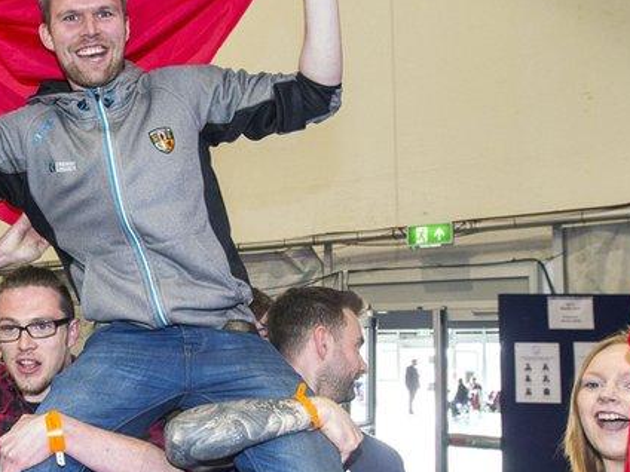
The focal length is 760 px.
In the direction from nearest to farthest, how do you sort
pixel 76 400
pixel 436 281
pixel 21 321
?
pixel 76 400, pixel 21 321, pixel 436 281

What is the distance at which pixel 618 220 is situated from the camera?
6461mm

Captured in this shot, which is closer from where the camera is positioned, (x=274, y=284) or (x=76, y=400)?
(x=76, y=400)

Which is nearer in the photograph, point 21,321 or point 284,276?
point 21,321

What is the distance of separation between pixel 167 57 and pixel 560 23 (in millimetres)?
5186

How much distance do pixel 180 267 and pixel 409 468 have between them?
728cm

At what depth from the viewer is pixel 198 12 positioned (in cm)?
244

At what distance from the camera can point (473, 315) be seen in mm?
7186

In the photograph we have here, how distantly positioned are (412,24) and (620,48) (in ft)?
5.84

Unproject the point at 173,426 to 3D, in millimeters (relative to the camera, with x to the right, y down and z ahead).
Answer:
(-288, 390, 1514)

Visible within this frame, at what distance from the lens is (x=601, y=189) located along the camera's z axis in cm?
659

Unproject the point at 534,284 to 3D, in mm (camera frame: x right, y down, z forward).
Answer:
(1756, 419, 6788)

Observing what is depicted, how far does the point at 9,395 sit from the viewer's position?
2.11 meters

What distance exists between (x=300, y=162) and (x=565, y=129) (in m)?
2.42

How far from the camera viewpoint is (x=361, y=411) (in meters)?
8.01

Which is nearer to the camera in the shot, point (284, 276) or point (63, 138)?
point (63, 138)

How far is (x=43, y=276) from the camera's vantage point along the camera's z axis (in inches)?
85.5

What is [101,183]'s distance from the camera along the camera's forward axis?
5.81ft

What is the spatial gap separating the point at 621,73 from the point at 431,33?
1.65m

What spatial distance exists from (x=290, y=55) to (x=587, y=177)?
3.04m

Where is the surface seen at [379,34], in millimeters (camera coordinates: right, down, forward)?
(557, -1885, 7664)

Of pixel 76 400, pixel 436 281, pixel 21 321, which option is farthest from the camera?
pixel 436 281

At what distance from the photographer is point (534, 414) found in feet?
19.2
